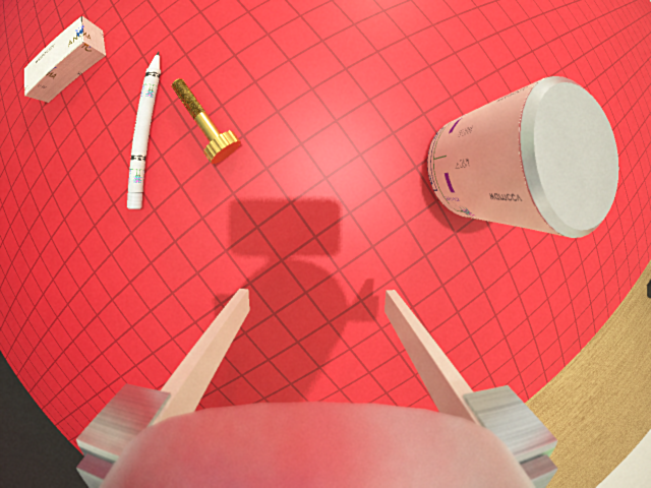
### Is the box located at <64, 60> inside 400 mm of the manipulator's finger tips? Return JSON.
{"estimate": true}

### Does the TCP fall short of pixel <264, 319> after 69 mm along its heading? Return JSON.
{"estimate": false}

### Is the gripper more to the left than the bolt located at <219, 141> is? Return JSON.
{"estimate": false}

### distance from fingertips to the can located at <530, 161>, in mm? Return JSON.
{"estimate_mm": 127}

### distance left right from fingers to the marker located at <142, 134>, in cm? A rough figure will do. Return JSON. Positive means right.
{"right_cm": -12}

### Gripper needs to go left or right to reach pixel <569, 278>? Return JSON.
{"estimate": "right"}

